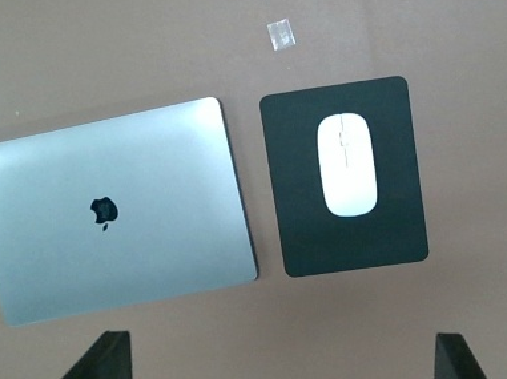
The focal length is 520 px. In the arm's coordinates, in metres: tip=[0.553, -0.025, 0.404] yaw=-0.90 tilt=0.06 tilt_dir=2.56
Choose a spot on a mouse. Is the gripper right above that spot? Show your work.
Mouse: at (346, 157)
Spot straight below the gripper: (329, 167)
Gap right in the picture ≈ 0.019 m
Gap up in the picture ≈ 0.011 m
Picture right, in the arm's axes = (cos(yaw), sin(yaw)) = (cos(-0.90), sin(-0.90)) = (0.622, -0.783)
Picture up, in the arm's axes = (-sin(yaw), cos(yaw)) = (0.783, 0.622)
Move = gap right × picture right + gap up × picture up = 0.019 × (0.622, -0.783) + 0.011 × (0.783, 0.622) = (0.020, -0.008) m
Target = tip + move = (0.553, -0.025) + (0.020, -0.008) = (0.573, -0.033) m
Distance to move = √(0.020² + (-0.008)²) = 0.022 m
Lined up (within 0.02 m)? 0.022 ≥ 0.02, so no
